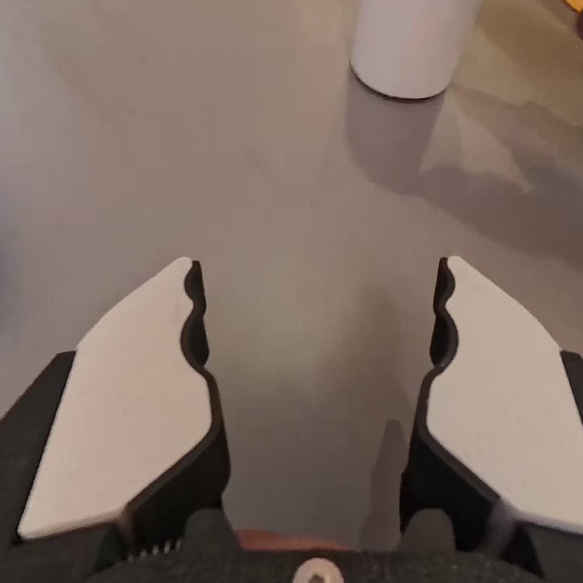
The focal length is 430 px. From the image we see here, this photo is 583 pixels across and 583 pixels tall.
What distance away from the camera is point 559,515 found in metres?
0.057

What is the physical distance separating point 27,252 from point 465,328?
0.688ft

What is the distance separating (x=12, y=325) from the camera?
0.656 feet

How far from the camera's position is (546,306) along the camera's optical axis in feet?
0.706

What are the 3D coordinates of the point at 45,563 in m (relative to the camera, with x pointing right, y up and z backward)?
(-0.031, -0.035, -0.058)

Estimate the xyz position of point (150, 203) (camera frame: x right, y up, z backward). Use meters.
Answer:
(-0.073, 0.047, -0.236)

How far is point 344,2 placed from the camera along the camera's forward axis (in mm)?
341

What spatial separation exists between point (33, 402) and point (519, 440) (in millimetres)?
85

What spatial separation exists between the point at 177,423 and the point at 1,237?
19.7 centimetres

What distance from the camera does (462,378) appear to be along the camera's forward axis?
0.079 meters

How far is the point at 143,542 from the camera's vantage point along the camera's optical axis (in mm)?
66

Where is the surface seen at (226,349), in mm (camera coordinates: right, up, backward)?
(-28, -26, -198)

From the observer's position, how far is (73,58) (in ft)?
0.945

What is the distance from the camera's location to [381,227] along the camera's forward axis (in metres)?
0.235

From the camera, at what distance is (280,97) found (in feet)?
0.927
